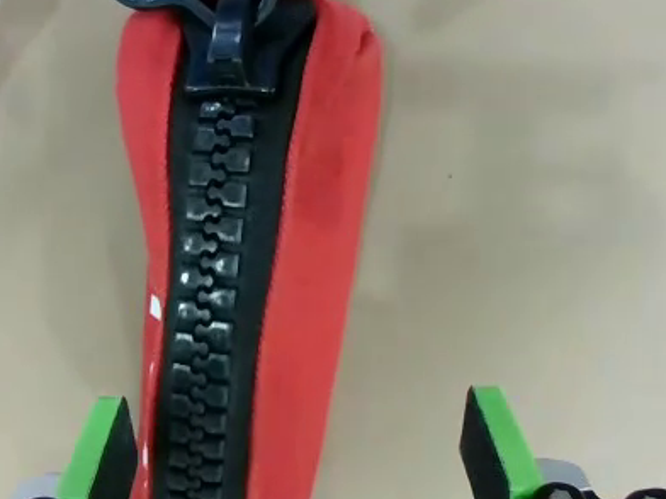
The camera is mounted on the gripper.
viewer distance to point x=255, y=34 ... 14 centimeters
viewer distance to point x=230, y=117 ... 14 centimeters
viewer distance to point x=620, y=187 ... 23 centimeters
